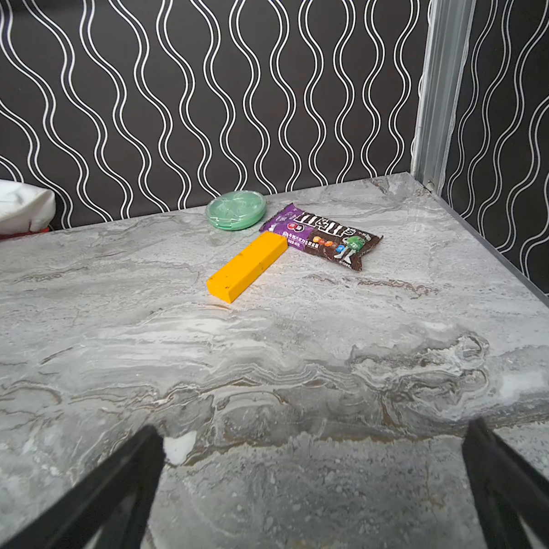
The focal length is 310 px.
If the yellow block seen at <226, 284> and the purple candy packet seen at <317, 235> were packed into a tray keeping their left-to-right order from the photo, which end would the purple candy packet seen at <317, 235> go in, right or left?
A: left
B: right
B
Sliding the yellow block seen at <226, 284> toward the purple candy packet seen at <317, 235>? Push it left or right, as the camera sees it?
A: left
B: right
B
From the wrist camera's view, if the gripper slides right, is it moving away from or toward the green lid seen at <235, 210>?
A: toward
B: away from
B
